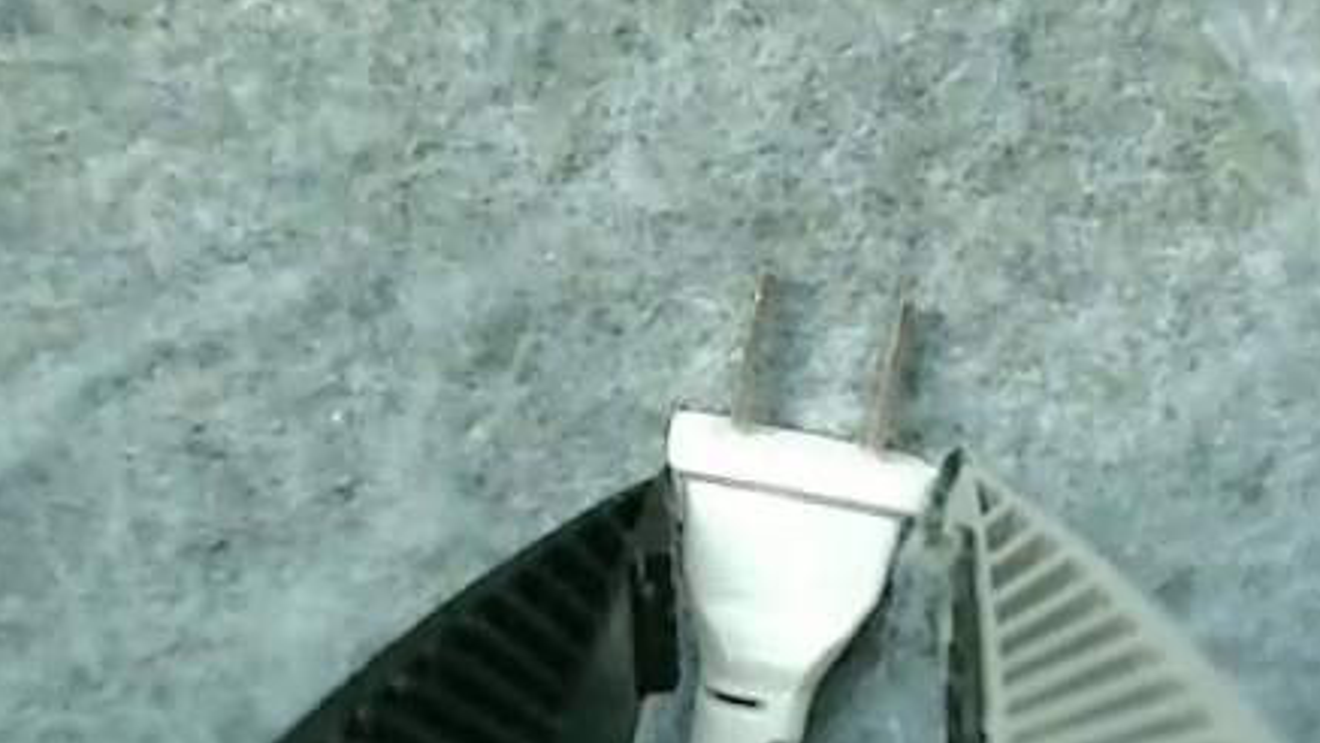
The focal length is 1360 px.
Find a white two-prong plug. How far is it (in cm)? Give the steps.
Pixel: (795, 581)
Opposite edges: (680, 572), (889, 567)
Apparent size = sqrt((889 - 680)^2 + (572 - 567)^2) = 209 px
Real size ≈ 1.9 cm
Depth = focal length * real size / apparent size = 1360 * 1.9 / 209 = 12.4 cm
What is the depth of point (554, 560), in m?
0.114
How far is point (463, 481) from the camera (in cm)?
12.8
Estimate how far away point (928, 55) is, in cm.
12.3
